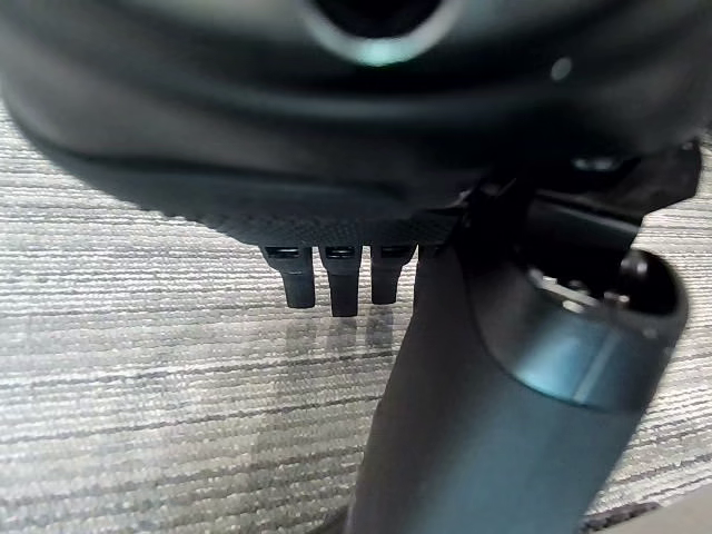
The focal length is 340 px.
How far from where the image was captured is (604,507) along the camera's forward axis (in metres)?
0.167

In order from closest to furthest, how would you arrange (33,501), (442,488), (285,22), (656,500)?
(285,22)
(442,488)
(33,501)
(656,500)

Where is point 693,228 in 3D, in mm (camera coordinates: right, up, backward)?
(286, 47, -299)

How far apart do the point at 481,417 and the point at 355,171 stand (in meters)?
0.046

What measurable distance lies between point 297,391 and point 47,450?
0.331ft

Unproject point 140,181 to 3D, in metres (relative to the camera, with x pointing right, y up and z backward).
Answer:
(-0.040, 0.017, -0.059)

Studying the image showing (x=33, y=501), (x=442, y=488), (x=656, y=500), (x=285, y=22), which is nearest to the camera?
(x=285, y=22)

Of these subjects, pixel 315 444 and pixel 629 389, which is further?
pixel 315 444

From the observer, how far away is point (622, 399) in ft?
0.168

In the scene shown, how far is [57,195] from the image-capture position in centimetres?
19.4

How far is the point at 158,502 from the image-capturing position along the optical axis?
135 millimetres

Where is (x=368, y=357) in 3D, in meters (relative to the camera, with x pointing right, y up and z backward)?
(-0.002, -0.042, -0.185)

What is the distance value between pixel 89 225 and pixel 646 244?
1.288 ft

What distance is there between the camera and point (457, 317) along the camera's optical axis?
61mm

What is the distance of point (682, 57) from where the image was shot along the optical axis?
42 mm

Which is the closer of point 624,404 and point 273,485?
point 624,404

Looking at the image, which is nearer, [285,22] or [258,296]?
[285,22]

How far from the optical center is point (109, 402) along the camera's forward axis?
5.86 inches

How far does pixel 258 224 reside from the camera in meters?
0.080

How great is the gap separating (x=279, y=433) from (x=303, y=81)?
15.2 cm

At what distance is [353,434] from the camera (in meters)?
0.163

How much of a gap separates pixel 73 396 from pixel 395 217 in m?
0.166
